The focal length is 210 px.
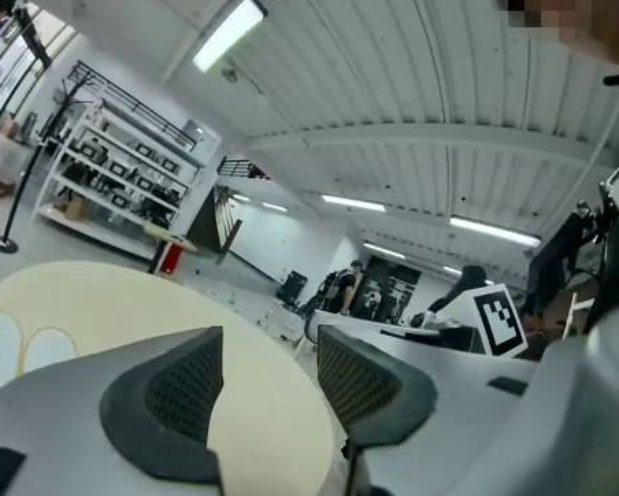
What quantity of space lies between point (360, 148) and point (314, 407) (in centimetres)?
300.8

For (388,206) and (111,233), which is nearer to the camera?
(111,233)

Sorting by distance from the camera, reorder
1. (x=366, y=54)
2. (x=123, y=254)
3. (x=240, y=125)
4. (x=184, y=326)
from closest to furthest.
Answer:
(x=184, y=326) < (x=366, y=54) < (x=123, y=254) < (x=240, y=125)

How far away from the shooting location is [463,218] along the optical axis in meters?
2.587

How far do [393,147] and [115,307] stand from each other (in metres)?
3.018

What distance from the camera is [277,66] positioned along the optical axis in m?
1.795

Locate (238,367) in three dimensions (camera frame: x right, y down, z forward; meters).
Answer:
(-0.215, 0.396, 0.604)

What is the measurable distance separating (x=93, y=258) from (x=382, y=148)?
405.4 cm

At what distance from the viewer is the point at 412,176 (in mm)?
2855

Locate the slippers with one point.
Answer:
(15,351)

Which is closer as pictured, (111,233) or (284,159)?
(111,233)

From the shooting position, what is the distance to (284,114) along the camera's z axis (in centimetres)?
253.4

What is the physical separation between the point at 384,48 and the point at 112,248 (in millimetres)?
4137

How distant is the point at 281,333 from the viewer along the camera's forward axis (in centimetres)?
324.6

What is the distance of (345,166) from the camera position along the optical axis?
3.437 meters

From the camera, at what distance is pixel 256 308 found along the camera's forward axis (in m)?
3.817

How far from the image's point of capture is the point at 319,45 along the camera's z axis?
4.623ft

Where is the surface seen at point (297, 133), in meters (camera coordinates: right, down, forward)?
(-0.134, -1.742, 2.877)
